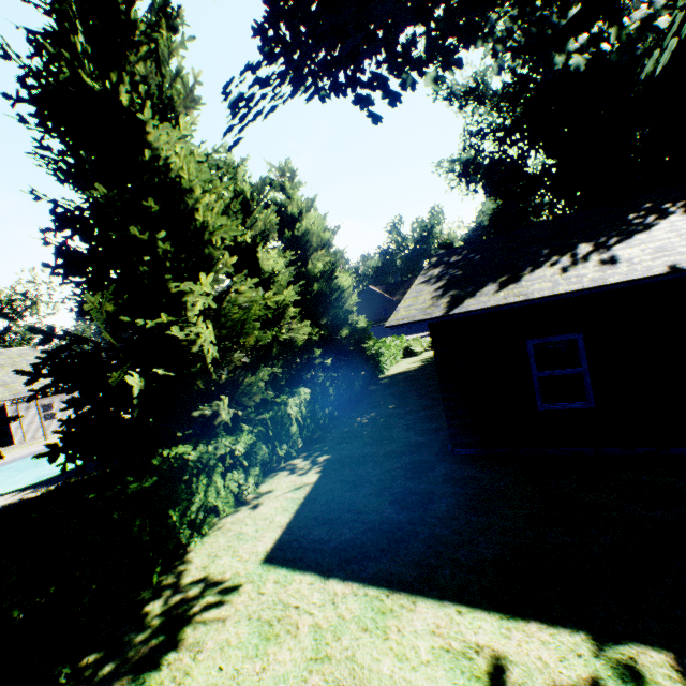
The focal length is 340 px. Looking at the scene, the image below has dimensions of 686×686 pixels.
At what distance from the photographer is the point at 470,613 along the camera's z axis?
4.21m

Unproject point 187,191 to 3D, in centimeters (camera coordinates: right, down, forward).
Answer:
(-426, -414, 936)

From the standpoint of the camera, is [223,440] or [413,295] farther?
[413,295]

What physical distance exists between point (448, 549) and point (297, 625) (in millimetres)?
2471

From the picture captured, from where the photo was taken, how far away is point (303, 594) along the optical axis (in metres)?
5.07

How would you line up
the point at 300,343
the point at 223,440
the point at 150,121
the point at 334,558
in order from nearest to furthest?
the point at 334,558
the point at 223,440
the point at 150,121
the point at 300,343

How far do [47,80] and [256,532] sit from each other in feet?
37.4

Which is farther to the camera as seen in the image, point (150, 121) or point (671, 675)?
point (150, 121)

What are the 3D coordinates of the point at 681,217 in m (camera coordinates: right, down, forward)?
(7.20, -2.68, 7.30)

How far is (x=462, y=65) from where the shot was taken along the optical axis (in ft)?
23.2

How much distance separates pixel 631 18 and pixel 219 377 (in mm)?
10880

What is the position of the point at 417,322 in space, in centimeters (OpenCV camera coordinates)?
(161, -45, 743)

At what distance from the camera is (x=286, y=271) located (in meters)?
15.7

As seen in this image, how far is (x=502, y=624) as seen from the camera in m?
3.99

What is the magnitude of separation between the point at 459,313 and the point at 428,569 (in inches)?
178

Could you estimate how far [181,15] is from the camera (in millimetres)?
10477

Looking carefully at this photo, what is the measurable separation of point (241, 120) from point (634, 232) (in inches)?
356

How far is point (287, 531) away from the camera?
6.83 m

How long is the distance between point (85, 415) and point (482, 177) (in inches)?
1103

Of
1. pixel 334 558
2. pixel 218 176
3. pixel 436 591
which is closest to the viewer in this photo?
pixel 436 591

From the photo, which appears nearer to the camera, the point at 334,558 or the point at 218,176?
the point at 334,558

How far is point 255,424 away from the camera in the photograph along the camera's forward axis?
30.7 ft

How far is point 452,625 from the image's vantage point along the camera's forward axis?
410 cm
